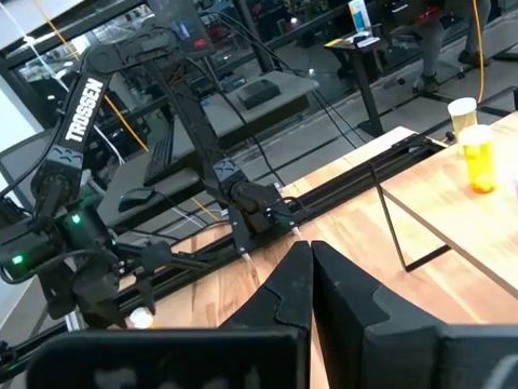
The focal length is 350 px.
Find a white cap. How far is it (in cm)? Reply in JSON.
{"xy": [462, 106], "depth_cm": 37.0}
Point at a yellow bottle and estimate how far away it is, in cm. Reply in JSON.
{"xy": [476, 134], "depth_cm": 32.2}
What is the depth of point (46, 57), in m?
3.076
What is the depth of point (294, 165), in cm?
299.4
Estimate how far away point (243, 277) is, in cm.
63.2
